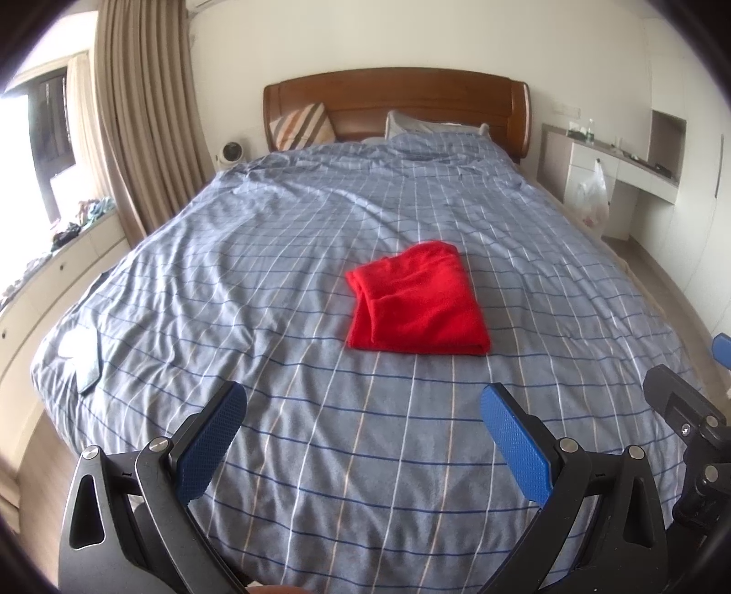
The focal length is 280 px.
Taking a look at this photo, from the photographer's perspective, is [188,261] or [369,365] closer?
[369,365]

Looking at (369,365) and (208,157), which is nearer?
(369,365)

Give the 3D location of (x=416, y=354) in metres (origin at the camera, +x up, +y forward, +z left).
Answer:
(-0.064, 0.344, -0.069)

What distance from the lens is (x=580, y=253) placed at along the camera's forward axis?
494mm

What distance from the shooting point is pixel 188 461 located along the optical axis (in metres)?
0.059

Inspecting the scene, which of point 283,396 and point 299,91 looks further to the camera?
point 299,91

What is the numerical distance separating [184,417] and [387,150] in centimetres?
135.4

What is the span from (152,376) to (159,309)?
0.179 metres

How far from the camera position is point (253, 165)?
3.685 feet

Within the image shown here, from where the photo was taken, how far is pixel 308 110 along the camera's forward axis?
4.715 ft

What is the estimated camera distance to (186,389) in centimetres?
31.9

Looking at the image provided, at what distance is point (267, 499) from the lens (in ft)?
0.738

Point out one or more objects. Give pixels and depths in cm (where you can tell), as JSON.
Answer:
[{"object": "red cloth", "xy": [418, 301], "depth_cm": 37.3}, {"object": "window", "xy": [27, 136]}]

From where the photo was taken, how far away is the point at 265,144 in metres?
1.767

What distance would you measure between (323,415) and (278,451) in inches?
2.58

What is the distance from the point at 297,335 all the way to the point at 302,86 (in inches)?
70.02

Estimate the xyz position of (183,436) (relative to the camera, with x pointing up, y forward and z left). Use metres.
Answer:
(-0.041, 0.067, 0.055)

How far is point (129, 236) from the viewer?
4.578 ft
